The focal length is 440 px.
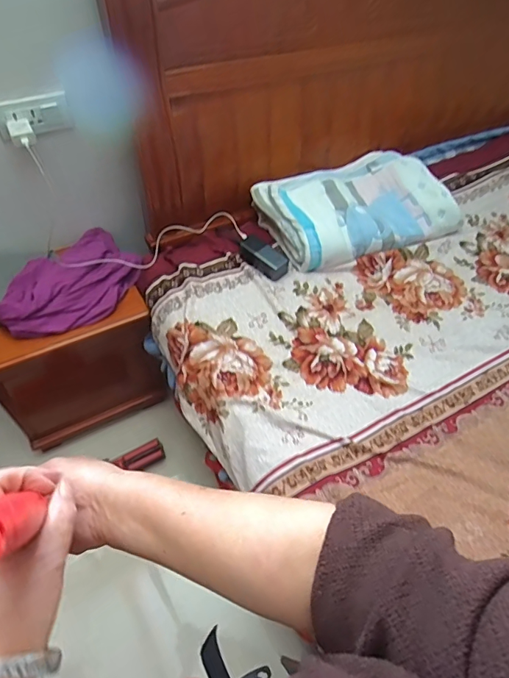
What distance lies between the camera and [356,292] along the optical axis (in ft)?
3.56

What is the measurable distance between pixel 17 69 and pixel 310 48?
0.64 meters

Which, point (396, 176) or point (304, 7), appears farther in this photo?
point (396, 176)

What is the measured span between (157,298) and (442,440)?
0.69 m

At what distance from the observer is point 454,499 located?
786 millimetres

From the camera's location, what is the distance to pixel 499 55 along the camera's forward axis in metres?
1.29

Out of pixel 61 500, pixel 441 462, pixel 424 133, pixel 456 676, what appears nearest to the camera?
pixel 456 676

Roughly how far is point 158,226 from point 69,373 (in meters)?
0.57

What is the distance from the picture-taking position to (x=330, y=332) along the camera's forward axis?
1005 millimetres

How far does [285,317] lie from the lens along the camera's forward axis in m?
1.00

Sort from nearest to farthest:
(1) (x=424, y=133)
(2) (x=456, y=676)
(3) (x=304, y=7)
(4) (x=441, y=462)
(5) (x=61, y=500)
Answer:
1. (2) (x=456, y=676)
2. (5) (x=61, y=500)
3. (4) (x=441, y=462)
4. (3) (x=304, y=7)
5. (1) (x=424, y=133)

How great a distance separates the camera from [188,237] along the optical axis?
111.3 centimetres

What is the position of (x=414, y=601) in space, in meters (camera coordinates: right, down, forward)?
(0.086, 0.141, 0.235)

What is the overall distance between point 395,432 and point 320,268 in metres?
0.44

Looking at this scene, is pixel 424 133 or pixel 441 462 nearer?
pixel 441 462

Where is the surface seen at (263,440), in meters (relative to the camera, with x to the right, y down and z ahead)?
(0.018, 0.197, 0.843)

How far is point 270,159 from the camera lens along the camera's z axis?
1.13m

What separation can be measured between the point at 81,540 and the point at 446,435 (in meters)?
0.74

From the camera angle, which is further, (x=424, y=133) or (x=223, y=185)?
(x=424, y=133)

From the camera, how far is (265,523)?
30.6 centimetres

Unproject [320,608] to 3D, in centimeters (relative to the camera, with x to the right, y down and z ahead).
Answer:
(4.1, 16.8, 27.1)

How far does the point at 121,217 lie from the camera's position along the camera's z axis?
119.7cm

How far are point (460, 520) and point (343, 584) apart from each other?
615 mm
